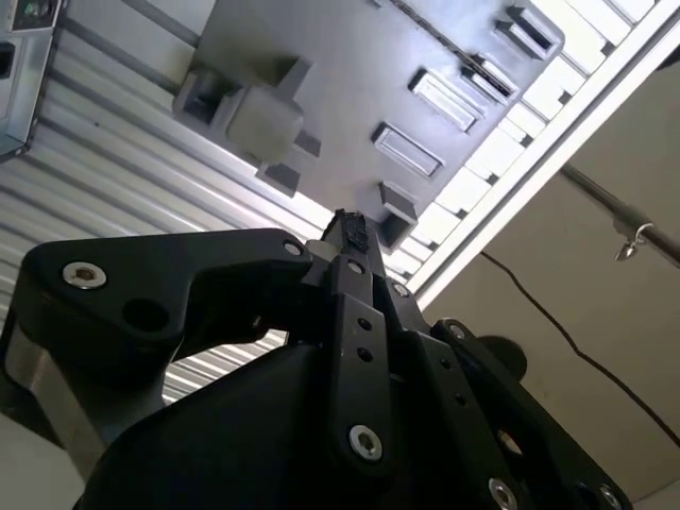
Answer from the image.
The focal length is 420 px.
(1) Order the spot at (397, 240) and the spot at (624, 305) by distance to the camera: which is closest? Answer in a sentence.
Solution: The nearer one is the spot at (397, 240).
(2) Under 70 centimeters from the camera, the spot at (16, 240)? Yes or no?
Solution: yes
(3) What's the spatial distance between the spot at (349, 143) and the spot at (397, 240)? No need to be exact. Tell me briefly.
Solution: Approximately 9 centimeters.
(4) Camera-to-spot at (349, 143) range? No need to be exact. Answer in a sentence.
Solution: The depth is 33 centimeters.
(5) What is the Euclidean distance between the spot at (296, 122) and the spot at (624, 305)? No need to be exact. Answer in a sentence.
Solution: My estimate is 164 centimeters.
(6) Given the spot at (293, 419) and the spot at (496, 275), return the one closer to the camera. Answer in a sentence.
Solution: The spot at (293, 419) is closest.
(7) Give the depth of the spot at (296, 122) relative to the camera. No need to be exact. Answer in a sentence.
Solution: The spot at (296, 122) sits about 19 centimeters away.
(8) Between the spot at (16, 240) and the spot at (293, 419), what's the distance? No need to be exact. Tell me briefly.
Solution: ~43 centimeters
